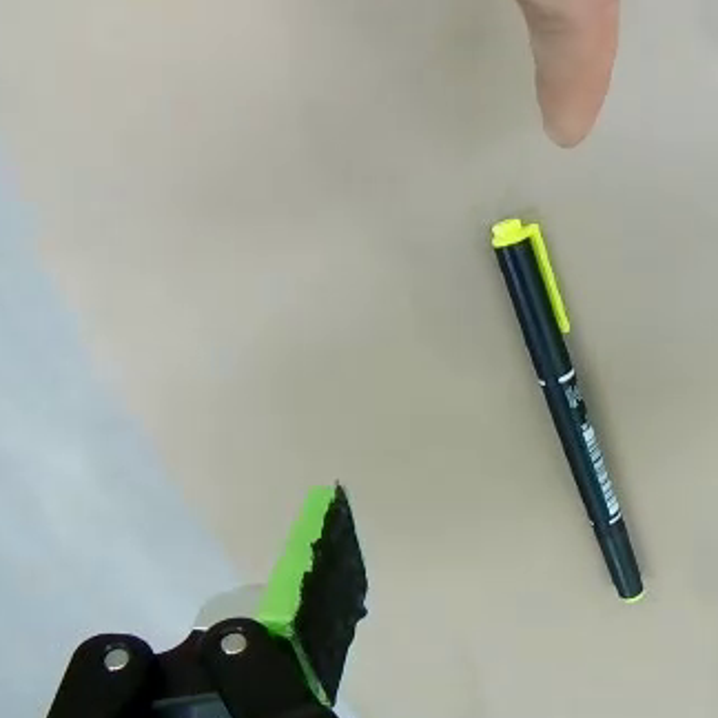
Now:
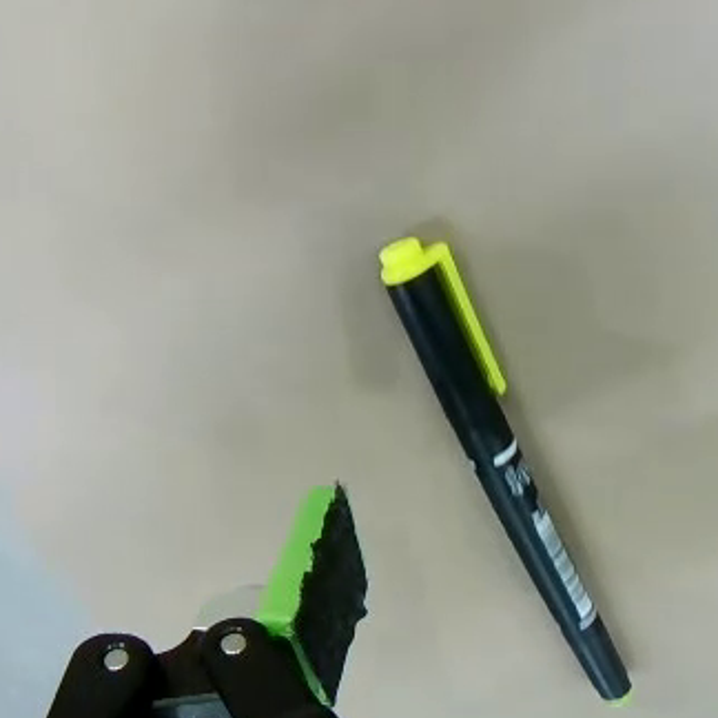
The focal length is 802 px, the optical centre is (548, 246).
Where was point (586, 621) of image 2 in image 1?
[613, 518]
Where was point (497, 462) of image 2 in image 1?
[560, 380]
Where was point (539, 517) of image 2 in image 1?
[586, 428]
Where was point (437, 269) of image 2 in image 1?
[531, 240]
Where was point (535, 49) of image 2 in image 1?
[606, 95]
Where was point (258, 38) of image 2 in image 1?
[418, 72]
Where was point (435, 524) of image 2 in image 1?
[506, 435]
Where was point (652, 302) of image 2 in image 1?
[674, 272]
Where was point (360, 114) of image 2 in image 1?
[485, 130]
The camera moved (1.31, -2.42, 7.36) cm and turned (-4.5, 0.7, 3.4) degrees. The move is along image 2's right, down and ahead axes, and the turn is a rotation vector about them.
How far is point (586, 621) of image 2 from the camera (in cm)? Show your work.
Same point in image 1: (613, 518)
Lens distortion: too large to triangulate
Depth: about 17.9 cm
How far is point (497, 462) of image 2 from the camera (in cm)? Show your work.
Same point in image 1: (560, 380)
Lens distortion: small
Without the rotation = (560, 380) rotated by (4.5, -0.7, -3.4) degrees = (556, 315)
Disparity in y = 315 - 462 = -147 px
Pixels from centre = 315 - 246 = 69 px
Depth = (focal length * move down - pixels from centre * move ahead) / disparity = (802 * (-2.42) - 69 * 7.36) / (-147) = (-1940.84 - 507.84) / (-147) = -2448.68 / (-147) = 16.7 cm
